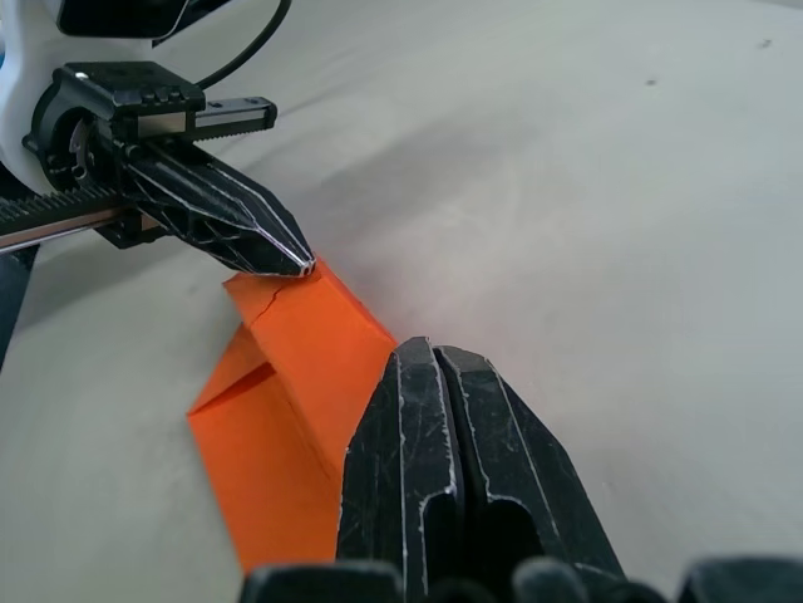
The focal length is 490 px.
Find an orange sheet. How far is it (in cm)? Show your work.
Pixel: (277, 411)
Opposite edges: (239, 558), (325, 265)
Size in pixels = sqrt((325 - 239)^2 + (558 - 265)^2) = 305 px
Physical size ≈ 8.9 cm
Depth = focal length * physical size / size in pixels = 490 * 8.9 / 305 = 14.3 cm
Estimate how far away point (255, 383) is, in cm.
15.8
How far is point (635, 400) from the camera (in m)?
0.118
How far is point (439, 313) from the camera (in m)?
0.157
